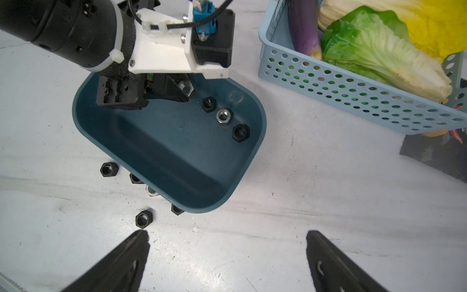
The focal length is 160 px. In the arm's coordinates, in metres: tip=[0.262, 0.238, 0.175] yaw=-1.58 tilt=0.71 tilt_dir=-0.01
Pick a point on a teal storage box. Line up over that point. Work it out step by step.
Teal storage box: pixel (161, 142)
Spot straight below the gripper: (228, 209)
Offset right in the picture ≈ -0.111 m
Offset up in the picture ≈ 0.098 m
Picture right, in the arm's axes = (cos(yaw), sin(yaw)) = (cos(-1.58), sin(-1.58)) = (-0.009, -1.000)
Picture up, in the arm's axes = (-sin(yaw), cos(yaw)) = (1.000, -0.009)
Move = offset right * picture right + offset up * picture up = -0.111 * (-0.009, -1.000) + 0.098 * (1.000, -0.009) = (0.099, 0.110) m
Goal = tip + move = (0.262, 0.238) + (0.099, 0.110) = (0.361, 0.348) m
Distance to move = sqrt(0.099^2 + 0.110^2) = 0.148 m
Already lined up (within 0.02 m)? 0.148 >= 0.02, so no
